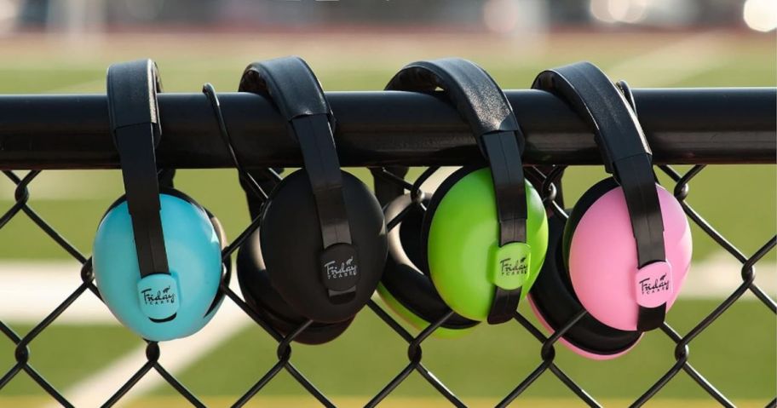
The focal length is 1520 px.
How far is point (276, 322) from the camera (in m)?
0.938
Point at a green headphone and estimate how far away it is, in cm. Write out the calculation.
Location: (466, 215)
Edges: (453, 332), (474, 64)
Span in pixels = √((474 − 453)² + (332 − 64)²) = 269 px
Actual span ≈ 15.2 cm
Distance from the camera = focal length × actual span / span in pixels = 1520 × 15.2 / 269 = 85.9 cm
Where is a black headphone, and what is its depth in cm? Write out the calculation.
Location: (309, 218)
Edges: (294, 57), (322, 341)
Span in pixels = √((322 − 294)² + (341 − 57)²) = 285 px
Actual span ≈ 15.7 cm
Distance from the camera = focal length × actual span / span in pixels = 1520 × 15.7 / 285 = 83.7 cm
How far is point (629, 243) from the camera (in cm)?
86.2
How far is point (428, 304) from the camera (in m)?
0.926
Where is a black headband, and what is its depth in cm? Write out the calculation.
Location: (618, 157)
Edges: (580, 62), (662, 320)
Span in pixels = √((662 − 580)² + (320 − 62)²) = 271 px
Actual span ≈ 15.3 cm
Distance from the camera = focal length × actual span / span in pixels = 1520 × 15.3 / 271 = 85.8 cm
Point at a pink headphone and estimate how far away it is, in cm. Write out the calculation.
Location: (610, 231)
Edges: (602, 72), (615, 356)
Span in pixels = √((615 − 602)² + (356 − 72)²) = 284 px
Actual span ≈ 16.3 cm
Distance from the camera = focal length × actual span / span in pixels = 1520 × 16.3 / 284 = 87.2 cm
